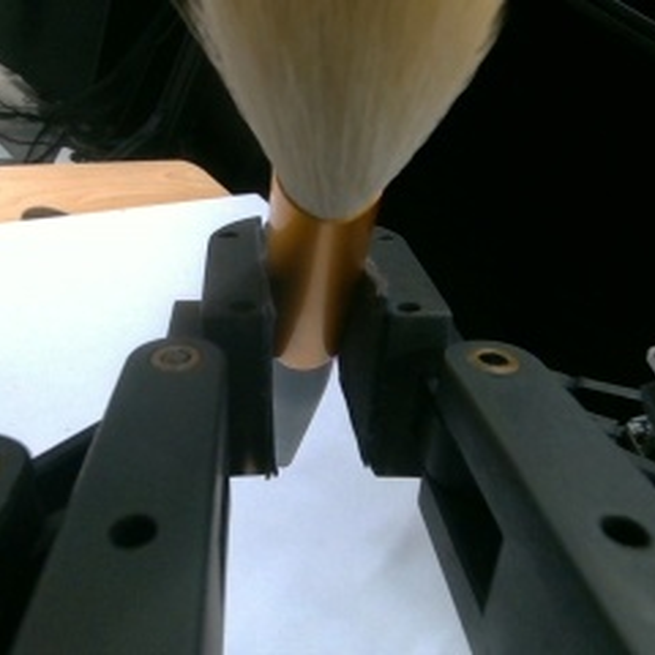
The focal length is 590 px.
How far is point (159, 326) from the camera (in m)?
0.419
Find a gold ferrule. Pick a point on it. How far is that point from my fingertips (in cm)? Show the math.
Where the fingertips would meet: at (293, 302), depth ~ 10.8 cm
Gold ferrule: at (317, 246), depth ~ 9.2 cm
Forward = object depth - fingertip depth = 9.2 - 10.8 = -1.6 cm
Right of the fingertips ~ 0.3 cm
Down from the fingertips ~ -0.8 cm
Distance = sqrt(forward**2 + right**2 + down**2) = sqrt((-1.6)**2 + 0.3**2 + (-0.8)**2) = 1.8 cm
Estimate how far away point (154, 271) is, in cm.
46.7
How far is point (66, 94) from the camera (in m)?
1.824
